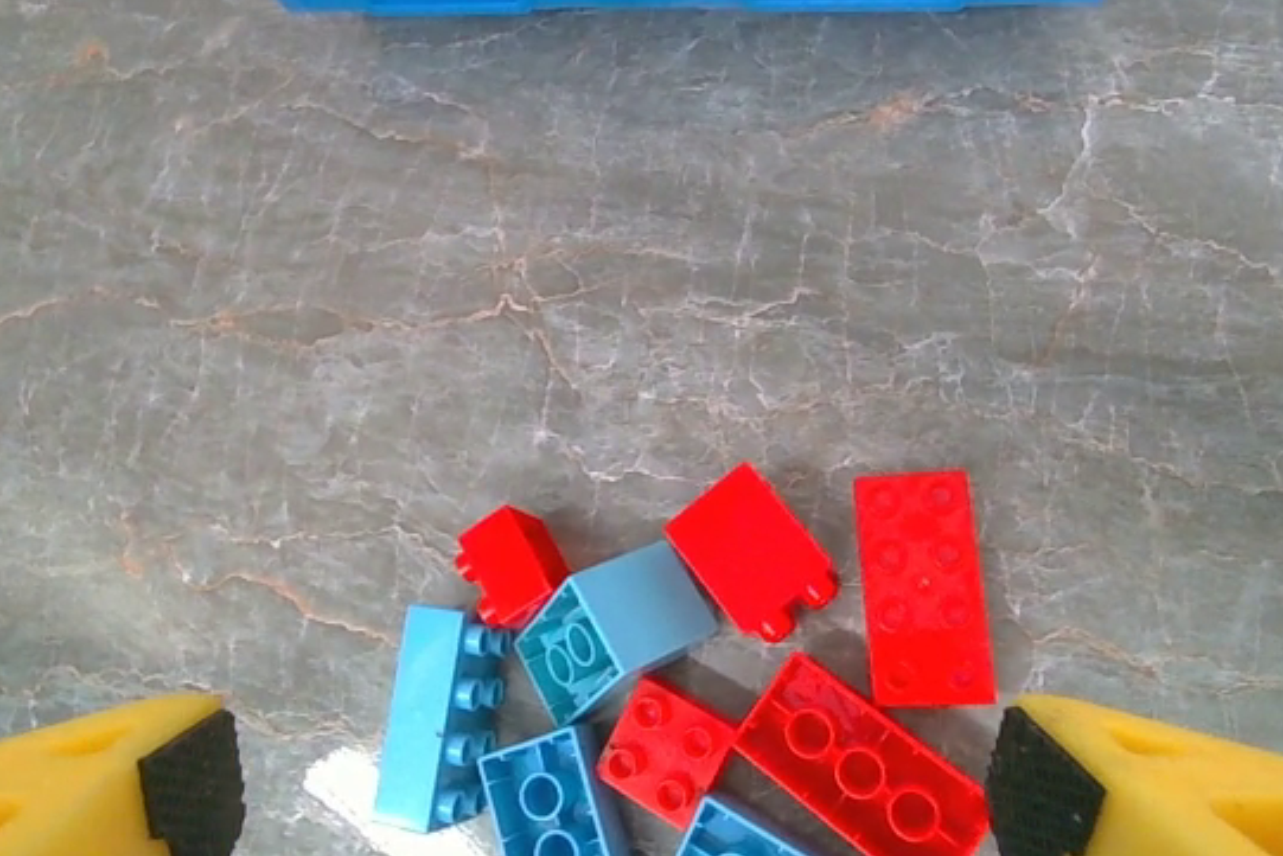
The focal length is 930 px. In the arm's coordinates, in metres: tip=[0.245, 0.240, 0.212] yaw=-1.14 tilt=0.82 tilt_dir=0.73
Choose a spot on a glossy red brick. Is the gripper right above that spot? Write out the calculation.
Glossy red brick: pixel (918, 556)
Going straight down, the gripper lands at: (809, 711)
Offset right in the image ≈ 0.033 m
Offset up in the image ≈ 0.041 m
Image right, in the arm's axes = (cos(yaw), sin(yaw)) = (cos(-1.14), sin(-1.14)) = (0.418, -0.909)
Image up, in the arm's axes = (-sin(yaw), cos(yaw)) = (0.909, 0.418)
Move = offset right × image right + offset up × image up = 0.033 × (0.418, -0.909) + 0.041 × (0.909, 0.418) = (0.051, -0.013) m
Goal = tip + move = (0.245, 0.240) + (0.051, -0.013) = (0.296, 0.227) m
Length of the move = √(0.051² + (-0.013)²) = 0.053 m
Lined up (within 0.02 m)? 0.053 ≥ 0.02, so no
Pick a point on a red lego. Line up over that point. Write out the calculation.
Red lego: pixel (866, 776)
Going straight down, the gripper lands at: (809, 711)
Offset right in the image ≈ 0.014 m
Offset up in the image ≈ -0.017 m
Image right, in the arm's axes = (cos(yaw), sin(yaw)) = (cos(-1.14), sin(-1.14)) = (0.418, -0.909)
Image up, in the arm's axes = (-sin(yaw), cos(yaw)) = (0.909, 0.418)
Move = offset right × image right + offset up × image up = 0.014 × (0.418, -0.909) + (-0.017) × (0.909, 0.418) = (-0.010, -0.020) m
Goal = tip + move = (0.245, 0.240) + (-0.010, -0.020) = (0.235, 0.220) m
Length of the move = √((-0.010)² + (-0.020)²) = 0.022 m
Lined up already (within 0.02 m)? 0.022 ≥ 0.02, so no
